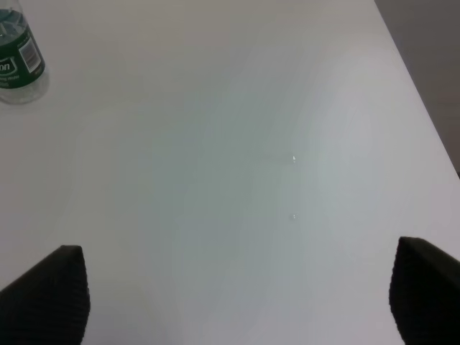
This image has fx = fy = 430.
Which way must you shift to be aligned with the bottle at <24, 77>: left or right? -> Left.
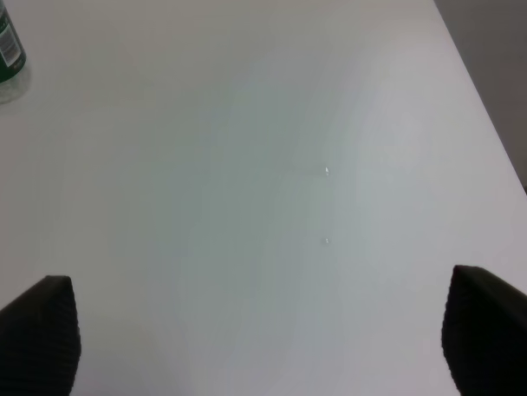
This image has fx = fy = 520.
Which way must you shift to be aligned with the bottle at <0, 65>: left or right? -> Left.
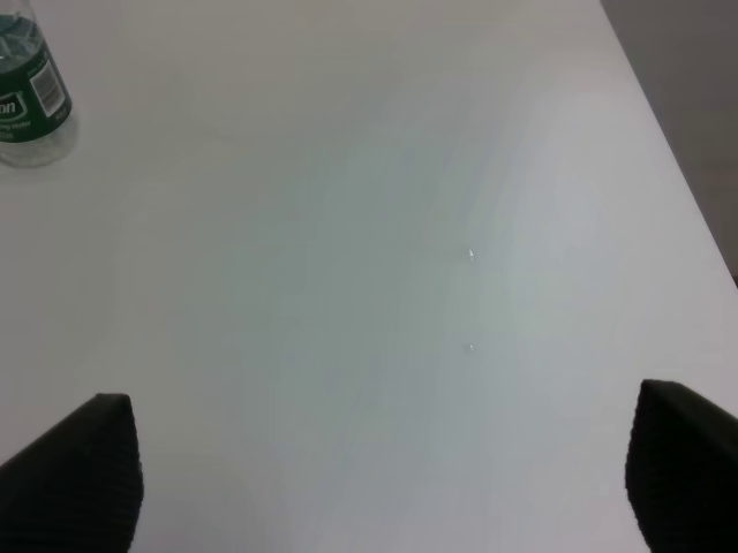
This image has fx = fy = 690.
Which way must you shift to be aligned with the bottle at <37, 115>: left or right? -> Left.
